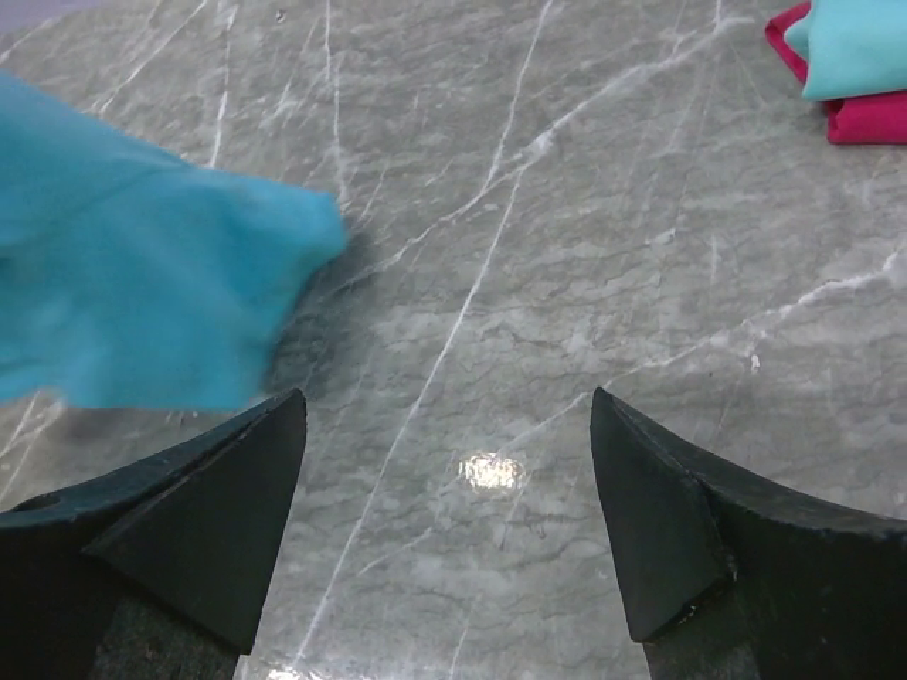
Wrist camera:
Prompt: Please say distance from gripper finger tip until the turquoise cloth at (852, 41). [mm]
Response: Close to 278 mm.

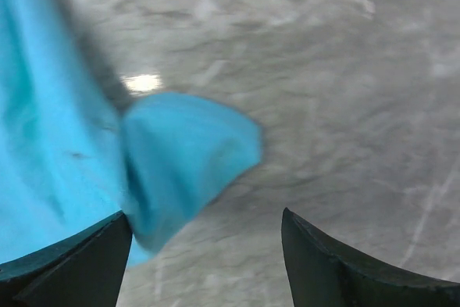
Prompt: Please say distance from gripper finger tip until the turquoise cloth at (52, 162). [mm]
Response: Close to 98 mm.

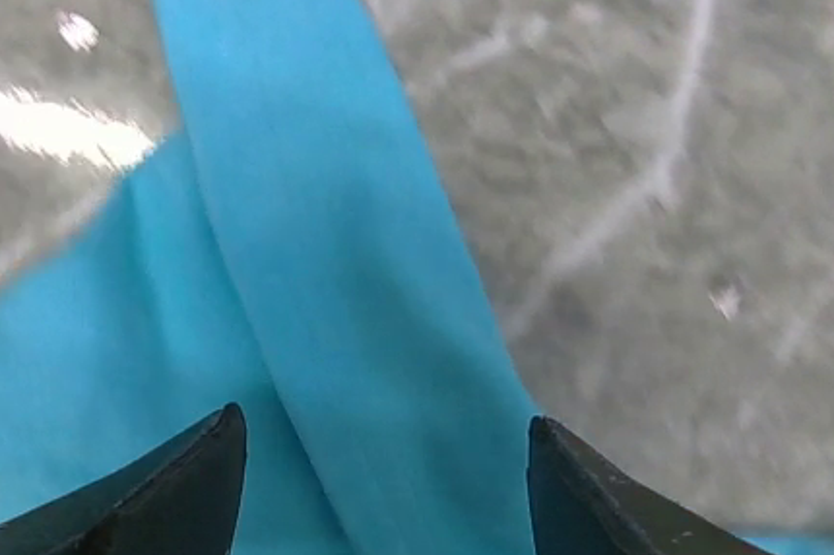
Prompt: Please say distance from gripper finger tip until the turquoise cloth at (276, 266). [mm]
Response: Close to 49 mm.

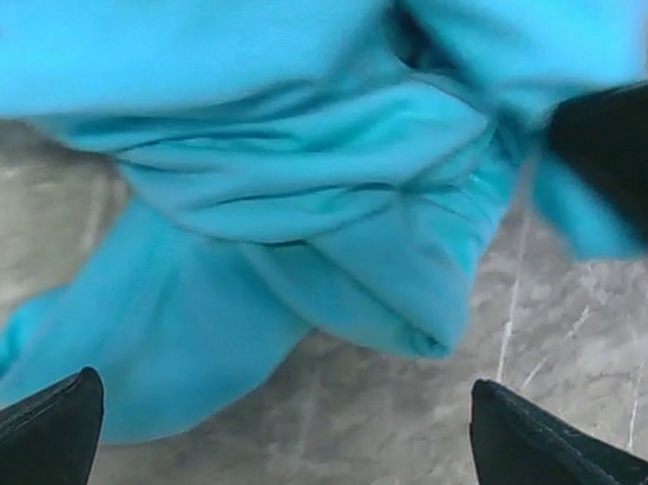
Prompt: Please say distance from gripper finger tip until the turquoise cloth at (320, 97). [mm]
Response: Close to 72 mm.

